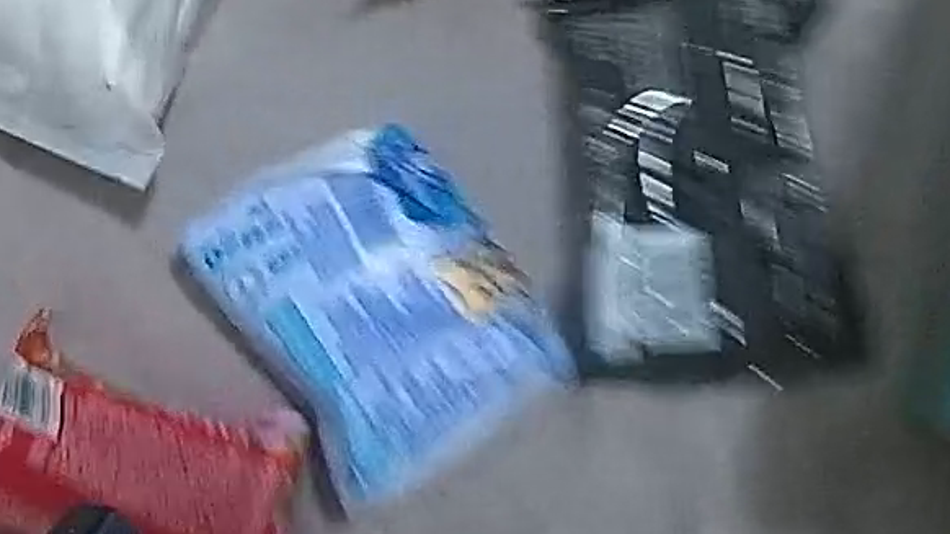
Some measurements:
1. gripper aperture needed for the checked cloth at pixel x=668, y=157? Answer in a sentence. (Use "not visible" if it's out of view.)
not visible
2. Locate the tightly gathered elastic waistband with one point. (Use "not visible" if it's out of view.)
not visible
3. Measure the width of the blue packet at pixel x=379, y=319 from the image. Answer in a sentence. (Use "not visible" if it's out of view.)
The estimated width of the blue packet at pixel x=379, y=319 is 75 mm.
